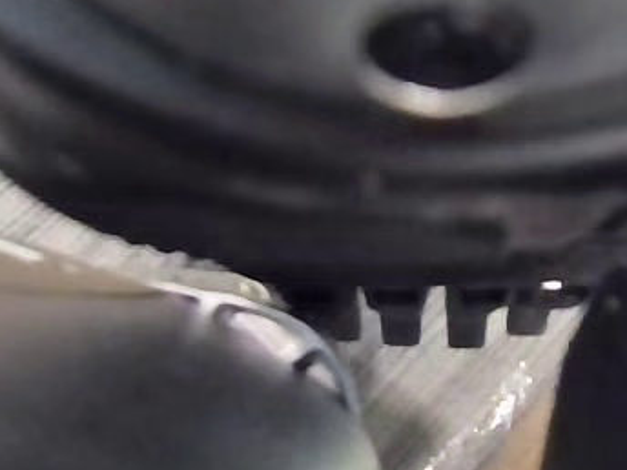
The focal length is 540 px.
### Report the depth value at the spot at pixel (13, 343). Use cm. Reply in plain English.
From the lens, the spot at pixel (13, 343) is about 10.2 centimetres away.

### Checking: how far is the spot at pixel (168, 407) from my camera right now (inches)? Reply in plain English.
In camera coordinates, the spot at pixel (168, 407) has a depth of 3.1 inches.

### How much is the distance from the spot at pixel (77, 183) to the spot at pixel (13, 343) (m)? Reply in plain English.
From the spot at pixel (77, 183) to the spot at pixel (13, 343) it is 0.052 metres.

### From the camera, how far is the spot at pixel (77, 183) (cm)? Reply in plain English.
The spot at pixel (77, 183) has a depth from the camera of 6.4 centimetres.

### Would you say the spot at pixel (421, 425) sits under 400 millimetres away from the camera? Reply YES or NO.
NO

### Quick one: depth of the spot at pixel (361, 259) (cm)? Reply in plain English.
The distance between the lens and the spot at pixel (361, 259) is 6.5 centimetres.

